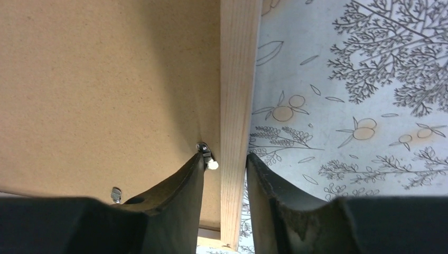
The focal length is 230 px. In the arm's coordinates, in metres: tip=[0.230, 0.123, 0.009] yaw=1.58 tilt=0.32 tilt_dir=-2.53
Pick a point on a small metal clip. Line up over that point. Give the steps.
Small metal clip: pixel (207, 155)
Where the gripper would land: (224, 157)
Gap right in the picture ≈ -0.012 m
Gap up in the picture ≈ 0.002 m
Picture right, in the arm's axes = (cos(yaw), sin(yaw)) = (cos(1.58), sin(1.58)) = (-0.009, 1.000)
Picture up, in the arm's axes = (-sin(yaw), cos(yaw)) = (-1.000, -0.009)
Move = gap right × picture right + gap up × picture up = -0.012 × (-0.009, 1.000) + 0.002 × (-1.000, -0.009) = (-0.002, -0.012) m
Target = tip + move = (0.230, 0.123) + (-0.002, -0.012) = (0.228, 0.111) m
Distance to move = √((-0.002)² + (-0.012)²) = 0.012 m
Lined up before moving (within 0.02 m)? 0.012 < 0.02, so yes
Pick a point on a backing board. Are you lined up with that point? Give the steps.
Backing board: pixel (105, 79)
Where the gripper would land: (224, 157)
Gap right in the picture ≈ -0.069 m
Gap up in the picture ≈ 0.051 m
Picture right, in the arm's axes = (cos(yaw), sin(yaw)) = (cos(1.58), sin(1.58)) = (-0.009, 1.000)
Picture up, in the arm's axes = (-sin(yaw), cos(yaw)) = (-1.000, -0.009)
Move = gap right × picture right + gap up × picture up = -0.069 × (-0.009, 1.000) + 0.051 × (-1.000, -0.009) = (-0.050, -0.069) m
Target = tip + move = (0.230, 0.123) + (-0.050, -0.069) = (0.180, 0.054) m
Distance to move = √((-0.050)² + (-0.069)²) = 0.085 m
Lined up (within 0.02 m)? 0.085 ≥ 0.02, so no
